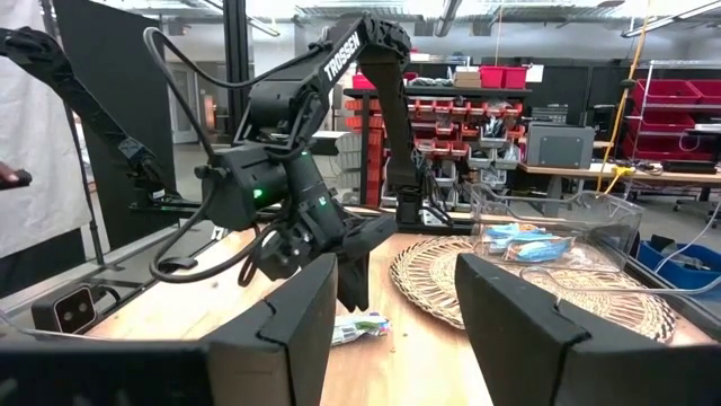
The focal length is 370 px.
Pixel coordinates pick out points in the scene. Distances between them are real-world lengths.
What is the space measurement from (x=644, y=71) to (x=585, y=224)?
15.360 feet

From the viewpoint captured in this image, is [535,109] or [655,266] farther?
[535,109]

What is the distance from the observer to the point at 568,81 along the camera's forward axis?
4.516 metres

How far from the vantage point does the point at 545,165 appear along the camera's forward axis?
89.32 inches

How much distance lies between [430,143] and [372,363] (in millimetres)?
2227

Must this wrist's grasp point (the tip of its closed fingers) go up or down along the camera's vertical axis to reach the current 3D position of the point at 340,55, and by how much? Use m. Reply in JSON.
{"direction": "up", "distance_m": 0.200}

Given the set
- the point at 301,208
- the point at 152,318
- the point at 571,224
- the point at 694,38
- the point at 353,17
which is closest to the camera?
the point at 301,208

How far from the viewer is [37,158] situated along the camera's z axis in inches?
69.43

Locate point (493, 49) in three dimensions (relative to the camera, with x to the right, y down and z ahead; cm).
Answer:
(171.7, -204.1, 475.4)

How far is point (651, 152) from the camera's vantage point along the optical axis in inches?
146.94

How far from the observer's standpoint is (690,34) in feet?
14.320

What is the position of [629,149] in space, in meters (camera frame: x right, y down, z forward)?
(2.894, -0.603, 3.926)

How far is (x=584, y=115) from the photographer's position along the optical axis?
14.863 ft

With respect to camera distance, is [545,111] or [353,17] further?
[545,111]

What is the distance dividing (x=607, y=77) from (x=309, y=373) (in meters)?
5.512

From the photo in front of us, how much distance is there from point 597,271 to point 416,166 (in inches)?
13.97

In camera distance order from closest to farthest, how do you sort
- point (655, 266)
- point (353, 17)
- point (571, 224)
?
point (353, 17), point (571, 224), point (655, 266)

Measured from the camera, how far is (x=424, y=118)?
2.503 meters

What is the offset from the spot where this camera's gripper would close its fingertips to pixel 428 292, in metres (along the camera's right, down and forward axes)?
(0.081, 0.104, 0.402)

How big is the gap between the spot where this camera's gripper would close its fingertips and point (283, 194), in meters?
0.282

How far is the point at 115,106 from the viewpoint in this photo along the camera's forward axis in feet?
6.429

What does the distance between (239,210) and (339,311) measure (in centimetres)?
20.5

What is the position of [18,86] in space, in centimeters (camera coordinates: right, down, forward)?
(-159.5, -54.9, 167.3)

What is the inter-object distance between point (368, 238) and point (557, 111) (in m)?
4.974

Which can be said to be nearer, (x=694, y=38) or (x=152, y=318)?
(x=152, y=318)

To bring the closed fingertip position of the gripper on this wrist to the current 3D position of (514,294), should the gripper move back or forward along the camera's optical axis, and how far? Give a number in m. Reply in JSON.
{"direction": "back", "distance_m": 0.032}

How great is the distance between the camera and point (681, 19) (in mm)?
4354
